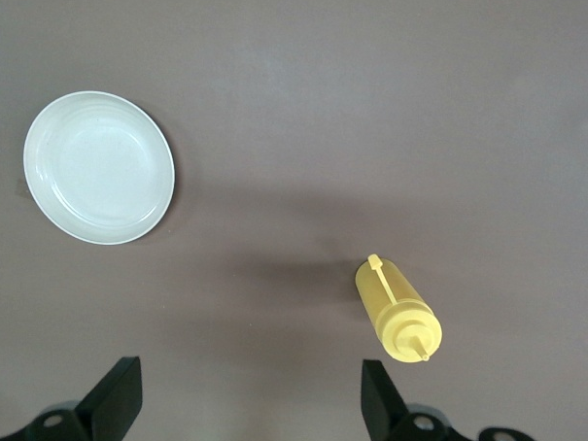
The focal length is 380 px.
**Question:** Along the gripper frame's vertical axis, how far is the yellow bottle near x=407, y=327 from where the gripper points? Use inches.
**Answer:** It's 2.4 inches down in the gripper's frame.

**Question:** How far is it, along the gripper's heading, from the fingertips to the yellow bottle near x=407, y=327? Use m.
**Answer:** 0.206 metres forward.

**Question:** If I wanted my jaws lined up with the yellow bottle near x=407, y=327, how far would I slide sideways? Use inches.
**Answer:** Something like 5.6 inches to the right.

